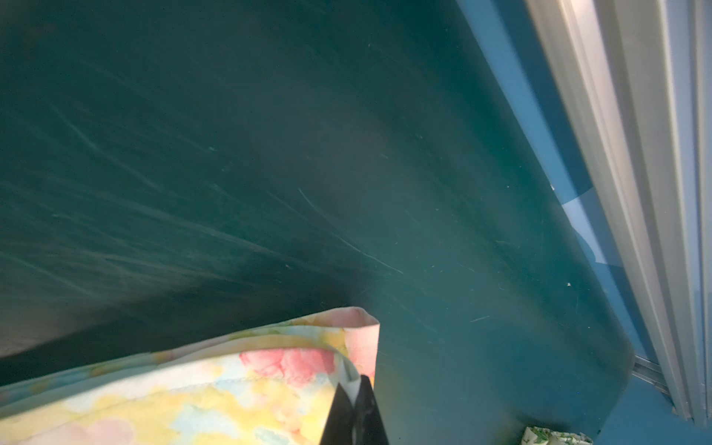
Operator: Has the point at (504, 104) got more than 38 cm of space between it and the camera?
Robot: no
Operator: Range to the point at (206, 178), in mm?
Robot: approx. 110 mm
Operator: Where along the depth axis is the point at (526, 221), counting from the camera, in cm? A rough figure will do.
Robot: approx. 22 cm
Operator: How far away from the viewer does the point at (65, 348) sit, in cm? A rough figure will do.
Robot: approx. 10 cm
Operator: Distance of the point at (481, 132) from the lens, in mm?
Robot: approx. 178 mm
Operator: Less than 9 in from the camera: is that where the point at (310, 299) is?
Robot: yes
